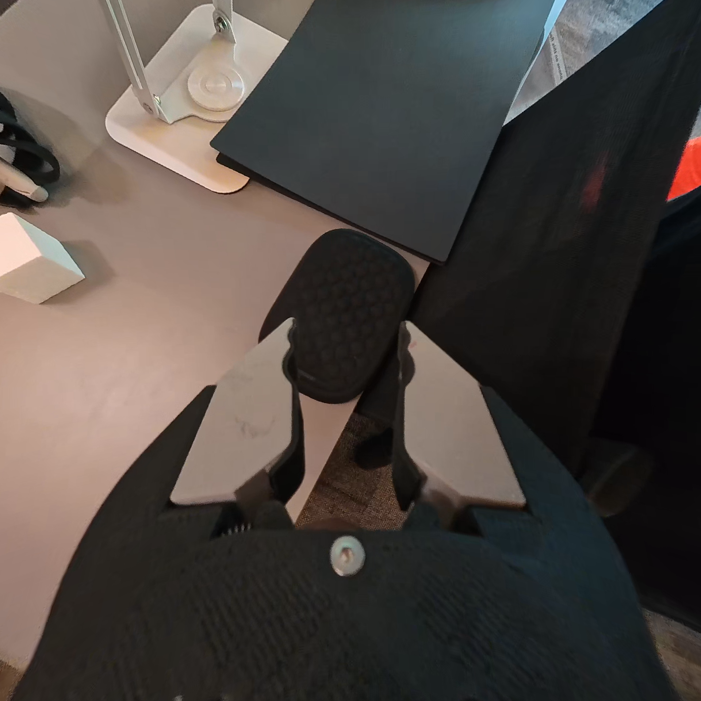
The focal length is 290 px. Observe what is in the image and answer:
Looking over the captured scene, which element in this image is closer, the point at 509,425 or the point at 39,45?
the point at 509,425

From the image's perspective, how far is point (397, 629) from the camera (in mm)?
42

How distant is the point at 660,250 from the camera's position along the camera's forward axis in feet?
0.668

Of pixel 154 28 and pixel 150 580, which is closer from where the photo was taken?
pixel 150 580

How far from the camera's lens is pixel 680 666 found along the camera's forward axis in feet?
3.548

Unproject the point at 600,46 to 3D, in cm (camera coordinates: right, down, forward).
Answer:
(128.8, -156.6, 151.3)

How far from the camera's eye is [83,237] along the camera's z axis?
305 millimetres

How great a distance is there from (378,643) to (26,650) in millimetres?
400

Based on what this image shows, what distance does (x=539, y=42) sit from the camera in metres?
0.412

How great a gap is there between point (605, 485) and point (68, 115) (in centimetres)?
55.6

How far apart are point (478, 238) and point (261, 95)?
30.0 cm

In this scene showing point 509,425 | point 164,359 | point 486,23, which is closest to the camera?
point 509,425

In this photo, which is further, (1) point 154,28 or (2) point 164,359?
(1) point 154,28

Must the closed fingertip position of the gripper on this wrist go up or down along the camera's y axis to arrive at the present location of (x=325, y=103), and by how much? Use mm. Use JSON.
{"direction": "up", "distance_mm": 280}

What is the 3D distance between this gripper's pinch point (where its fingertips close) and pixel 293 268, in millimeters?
200

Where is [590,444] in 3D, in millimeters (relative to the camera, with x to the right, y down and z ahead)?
(108, 43, 133)

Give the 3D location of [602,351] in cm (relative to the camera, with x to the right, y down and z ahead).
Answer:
(12.3, 0.0, 14.4)

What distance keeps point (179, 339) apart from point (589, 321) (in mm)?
334

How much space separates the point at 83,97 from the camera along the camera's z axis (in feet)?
1.080

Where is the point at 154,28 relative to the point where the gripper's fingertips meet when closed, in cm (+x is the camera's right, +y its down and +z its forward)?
(-23.6, -37.3, 20.2)

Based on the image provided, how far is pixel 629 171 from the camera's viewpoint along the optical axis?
188mm

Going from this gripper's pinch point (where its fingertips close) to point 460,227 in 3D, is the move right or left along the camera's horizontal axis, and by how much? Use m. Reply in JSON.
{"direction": "right", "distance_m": 0.127}

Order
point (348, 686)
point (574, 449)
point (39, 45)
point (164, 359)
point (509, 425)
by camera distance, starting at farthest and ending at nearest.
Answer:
point (39, 45) > point (164, 359) > point (574, 449) > point (509, 425) > point (348, 686)

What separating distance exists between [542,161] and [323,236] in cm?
22.6

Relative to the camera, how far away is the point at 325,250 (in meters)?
0.315

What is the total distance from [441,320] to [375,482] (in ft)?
3.046

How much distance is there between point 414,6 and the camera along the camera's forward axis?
1.272 ft
